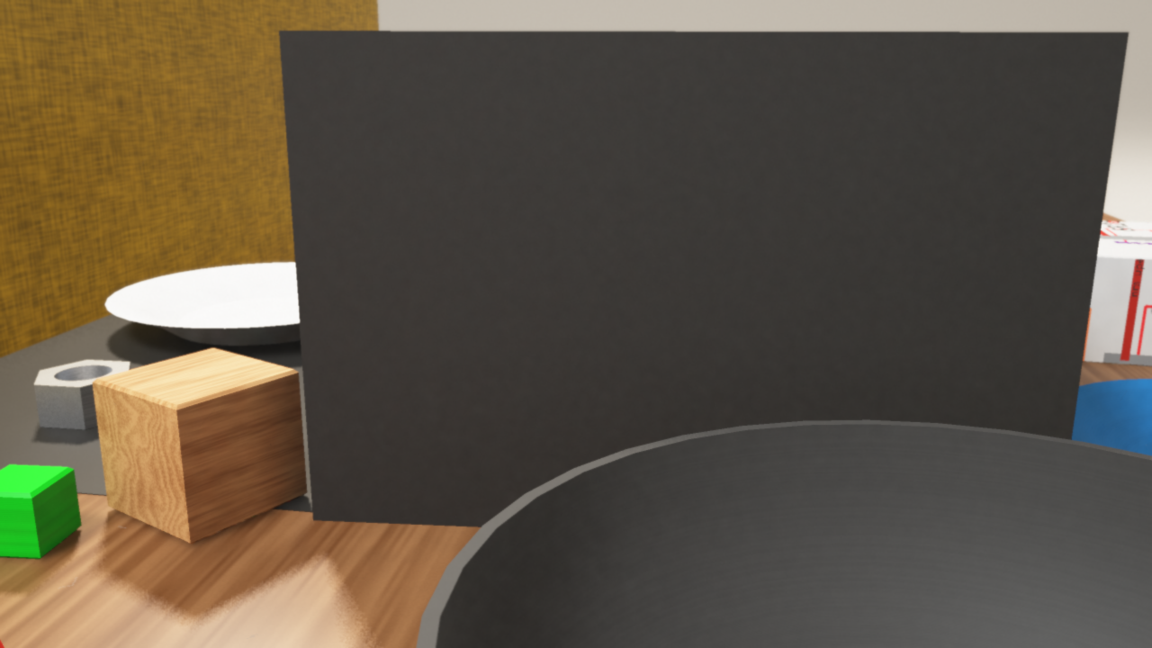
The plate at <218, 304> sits 65.6 cm from the camera.
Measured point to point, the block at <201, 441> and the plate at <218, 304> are 34.4 cm apart.
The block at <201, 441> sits 33.4 cm from the camera.
